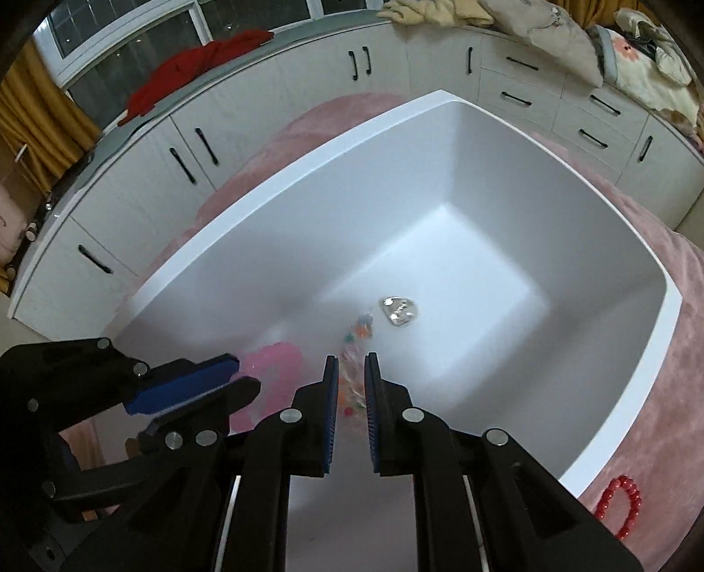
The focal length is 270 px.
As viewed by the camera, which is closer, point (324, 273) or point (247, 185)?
point (324, 273)

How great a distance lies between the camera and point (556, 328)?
0.153 metres

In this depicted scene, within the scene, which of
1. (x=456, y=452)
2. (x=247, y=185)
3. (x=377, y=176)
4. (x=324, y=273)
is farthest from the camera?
(x=247, y=185)

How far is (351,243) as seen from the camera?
179 mm

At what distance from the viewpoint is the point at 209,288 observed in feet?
0.423

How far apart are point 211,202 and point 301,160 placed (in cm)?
22.7

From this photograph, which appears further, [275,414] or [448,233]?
[448,233]

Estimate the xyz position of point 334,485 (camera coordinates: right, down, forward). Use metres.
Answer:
(-0.012, 0.130, 0.143)

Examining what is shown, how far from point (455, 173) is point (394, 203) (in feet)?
0.181

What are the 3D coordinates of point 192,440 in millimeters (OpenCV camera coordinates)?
(-46, 44, 59)

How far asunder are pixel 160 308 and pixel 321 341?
0.358 feet

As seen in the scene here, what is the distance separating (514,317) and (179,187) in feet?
2.593

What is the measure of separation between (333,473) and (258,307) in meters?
0.119

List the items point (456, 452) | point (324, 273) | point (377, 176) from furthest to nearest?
point (324, 273) → point (377, 176) → point (456, 452)

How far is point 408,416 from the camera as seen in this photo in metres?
0.076

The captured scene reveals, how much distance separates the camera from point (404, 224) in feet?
0.660

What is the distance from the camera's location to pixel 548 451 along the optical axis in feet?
0.394

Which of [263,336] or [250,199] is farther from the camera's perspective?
[263,336]

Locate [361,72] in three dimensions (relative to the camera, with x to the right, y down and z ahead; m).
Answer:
(0.036, -0.831, 0.822)

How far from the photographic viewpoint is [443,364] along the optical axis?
164 mm

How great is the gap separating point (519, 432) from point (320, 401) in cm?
13.8

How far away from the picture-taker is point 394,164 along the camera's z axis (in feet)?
0.477

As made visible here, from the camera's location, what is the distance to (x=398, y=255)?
0.668 feet
